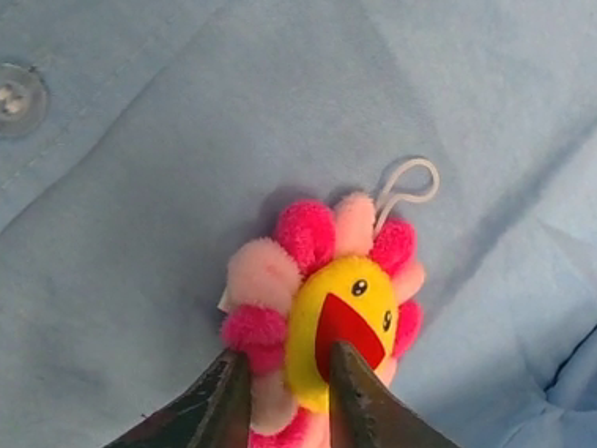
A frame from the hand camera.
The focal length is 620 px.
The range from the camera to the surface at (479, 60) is 16.0 cm.
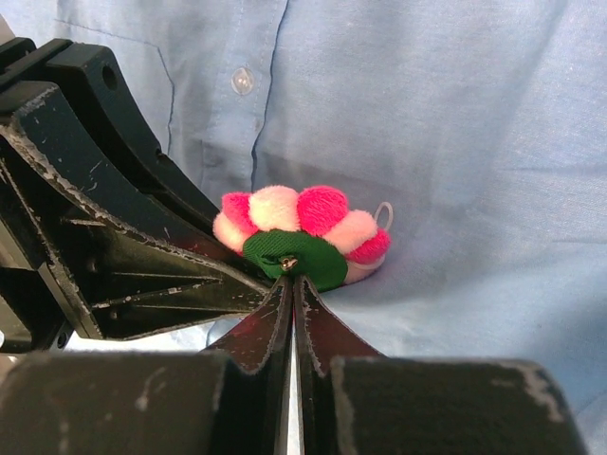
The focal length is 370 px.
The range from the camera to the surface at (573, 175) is 12.4 cm.
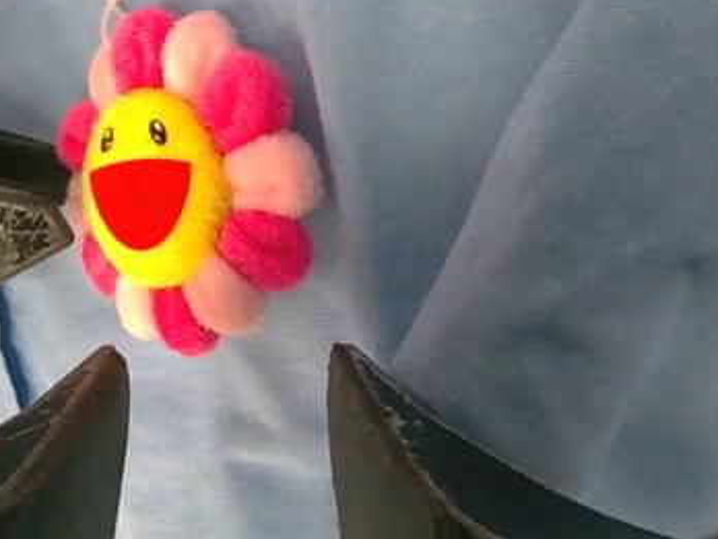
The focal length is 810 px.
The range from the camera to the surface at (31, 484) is 8.1 cm.
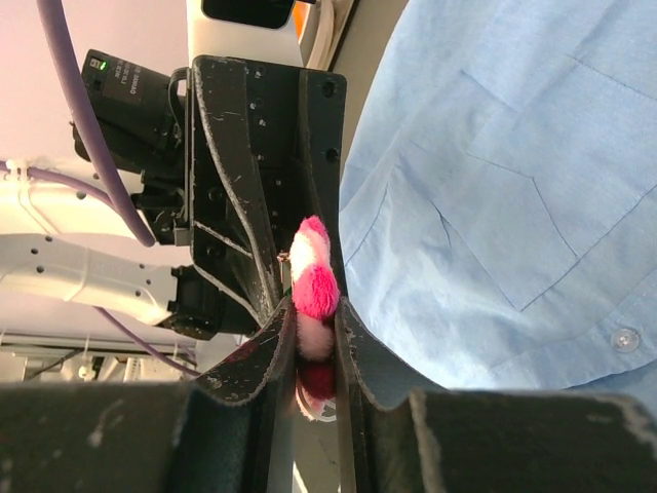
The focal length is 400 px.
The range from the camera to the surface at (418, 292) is 31.6 cm.
